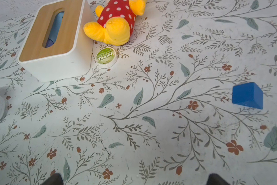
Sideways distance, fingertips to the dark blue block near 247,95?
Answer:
163 millimetres right
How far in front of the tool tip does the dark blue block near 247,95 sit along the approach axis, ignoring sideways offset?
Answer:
approximately 135 millimetres
